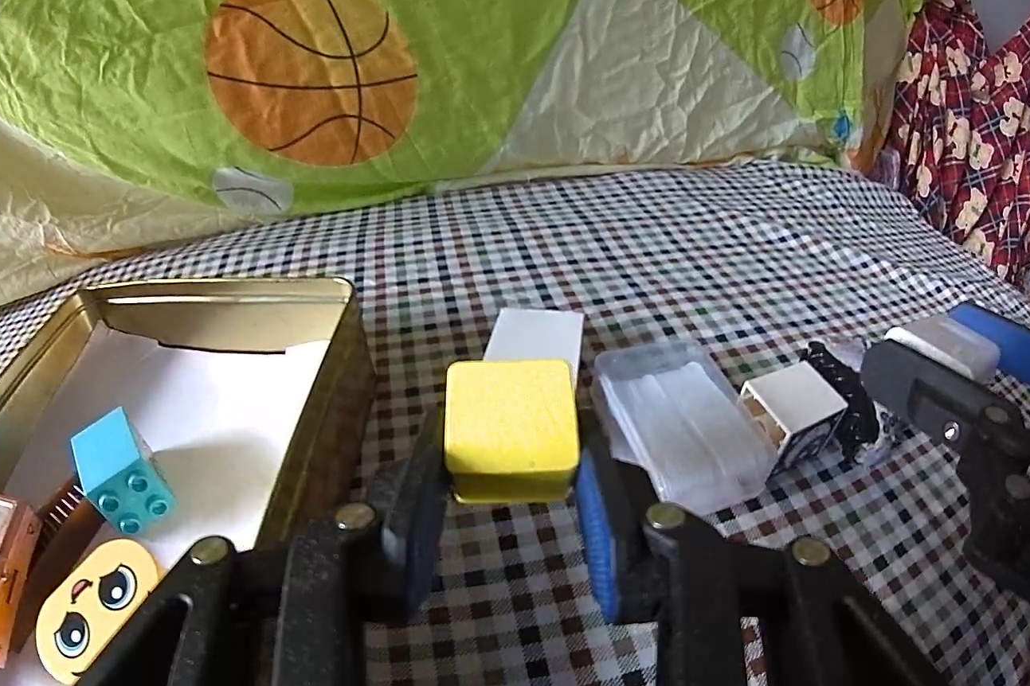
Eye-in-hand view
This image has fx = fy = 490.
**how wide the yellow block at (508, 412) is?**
2.9 centimeters.

